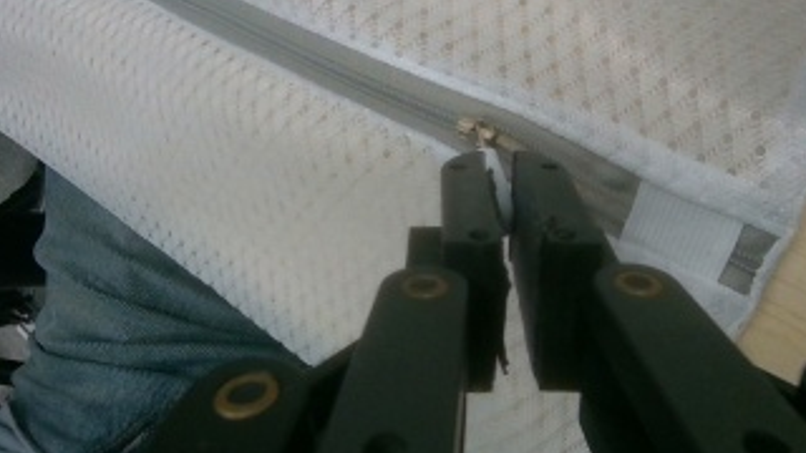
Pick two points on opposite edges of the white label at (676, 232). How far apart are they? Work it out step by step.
Real size ≈ 2.7 cm
Opposite edges: (630, 214), (731, 253)
Apparent size = √((731 − 630)² + (253 − 214)²) = 108 px
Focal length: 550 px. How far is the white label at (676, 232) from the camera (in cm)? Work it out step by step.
Distance from the camera = focal length × real size ÷ apparent size = 550 × 2.7 ÷ 108 = 13.8 cm
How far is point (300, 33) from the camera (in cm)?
18.6
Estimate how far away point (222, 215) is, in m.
0.199
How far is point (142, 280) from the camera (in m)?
0.276
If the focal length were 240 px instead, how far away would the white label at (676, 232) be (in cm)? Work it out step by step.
Distance from the camera = focal length × real size ÷ apparent size = 240 × 2.7 ÷ 108 = 6.0 cm
